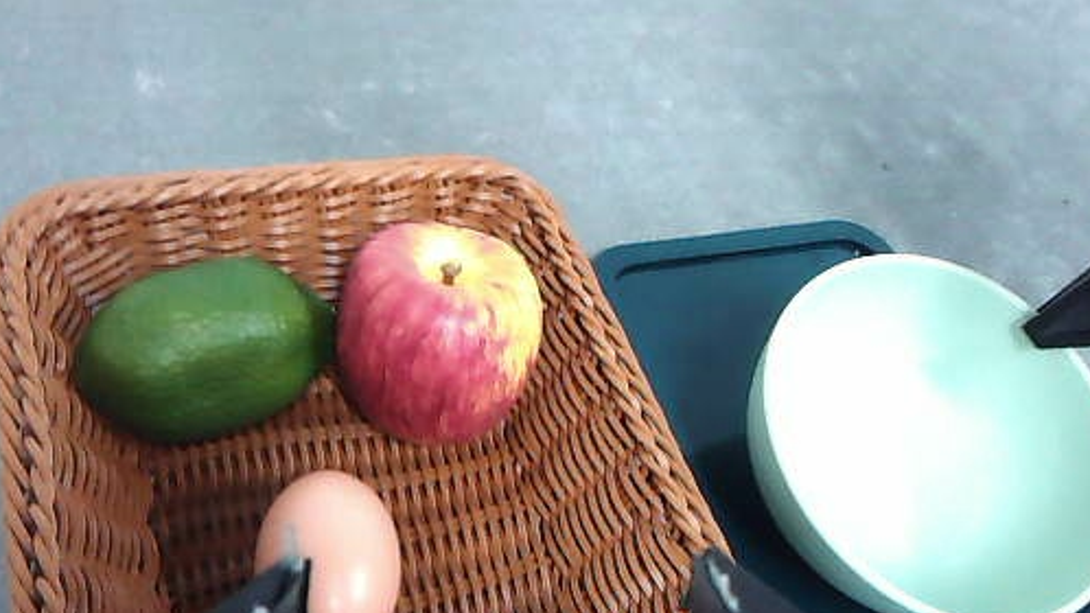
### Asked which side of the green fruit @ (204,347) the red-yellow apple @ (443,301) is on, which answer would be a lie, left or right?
left

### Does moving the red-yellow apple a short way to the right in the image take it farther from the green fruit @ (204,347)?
yes

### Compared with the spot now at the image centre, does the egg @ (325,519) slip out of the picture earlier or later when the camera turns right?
earlier

